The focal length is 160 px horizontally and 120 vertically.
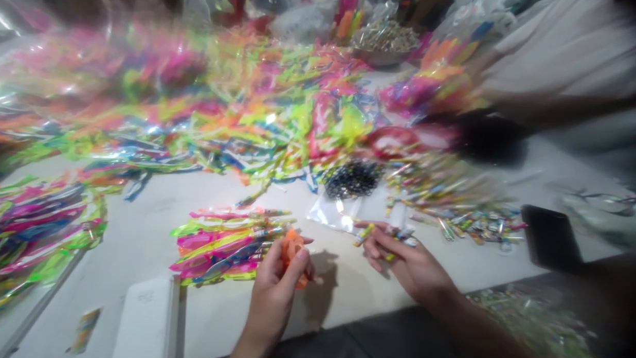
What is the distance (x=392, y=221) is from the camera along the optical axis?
0.371 m

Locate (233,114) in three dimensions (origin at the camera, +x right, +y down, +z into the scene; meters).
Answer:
(-0.274, -0.275, 0.508)

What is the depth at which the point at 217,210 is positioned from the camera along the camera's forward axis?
1.100ft

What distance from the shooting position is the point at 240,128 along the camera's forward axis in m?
0.458

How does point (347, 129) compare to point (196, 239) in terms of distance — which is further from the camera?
point (347, 129)

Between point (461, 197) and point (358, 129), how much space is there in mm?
324

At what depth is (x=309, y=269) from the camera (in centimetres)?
21.0

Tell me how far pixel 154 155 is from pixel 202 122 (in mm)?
189

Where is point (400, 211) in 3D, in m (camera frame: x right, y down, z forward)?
(0.184, 0.098, 0.383)

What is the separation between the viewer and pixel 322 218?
361mm

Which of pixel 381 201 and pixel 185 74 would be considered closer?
pixel 381 201

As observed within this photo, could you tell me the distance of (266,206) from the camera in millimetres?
355

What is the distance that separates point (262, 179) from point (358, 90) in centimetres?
60.3

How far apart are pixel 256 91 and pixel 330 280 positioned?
82.7cm

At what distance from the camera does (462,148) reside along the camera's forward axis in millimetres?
471

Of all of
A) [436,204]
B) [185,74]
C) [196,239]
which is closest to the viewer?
[196,239]

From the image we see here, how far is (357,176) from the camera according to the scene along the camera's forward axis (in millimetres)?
405

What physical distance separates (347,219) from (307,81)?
690mm

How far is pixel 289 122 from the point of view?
46.8 cm

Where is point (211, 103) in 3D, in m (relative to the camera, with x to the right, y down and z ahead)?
(-0.375, -0.352, 0.546)

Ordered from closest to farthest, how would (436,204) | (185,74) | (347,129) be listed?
1. (436,204)
2. (347,129)
3. (185,74)

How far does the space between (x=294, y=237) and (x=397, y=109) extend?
67.0 centimetres
